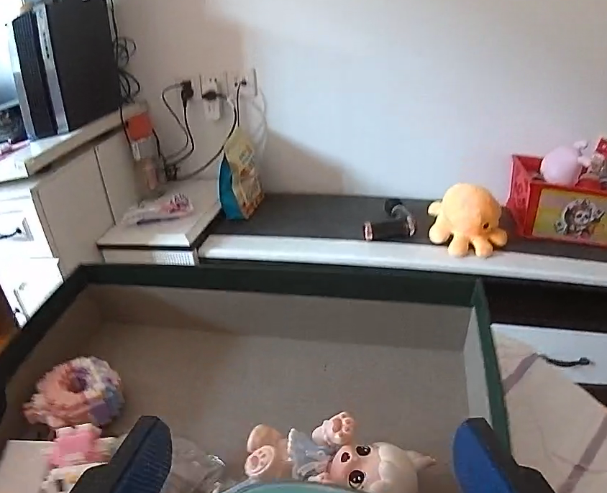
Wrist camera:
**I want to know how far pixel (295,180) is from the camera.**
Approximately 133.5 cm

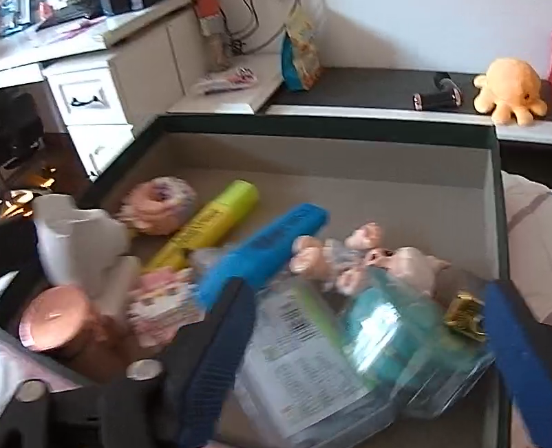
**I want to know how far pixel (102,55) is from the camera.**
Approximately 97.2 cm

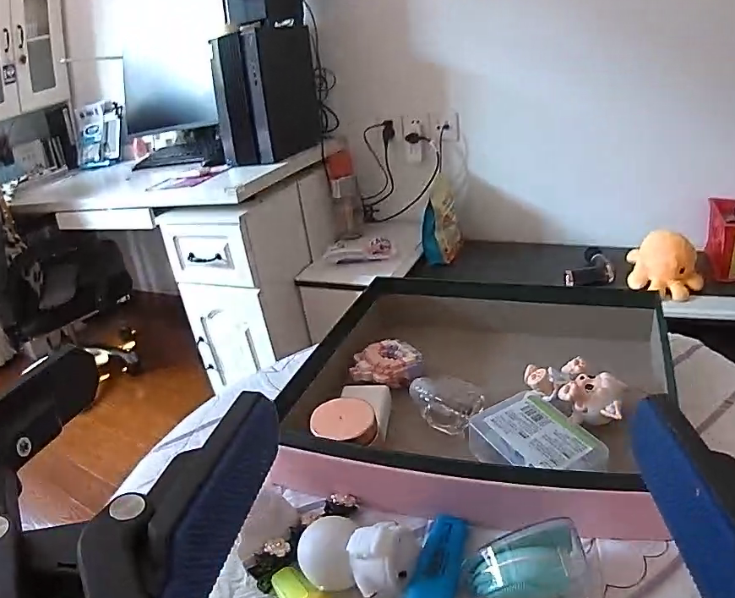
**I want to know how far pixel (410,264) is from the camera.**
Approximately 138.5 cm

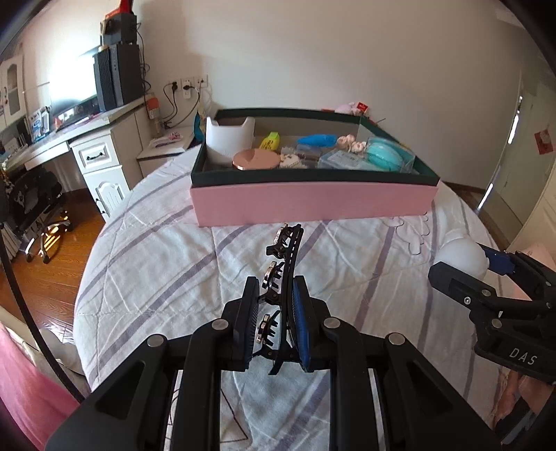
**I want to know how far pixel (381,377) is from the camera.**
Approximately 5.5 cm

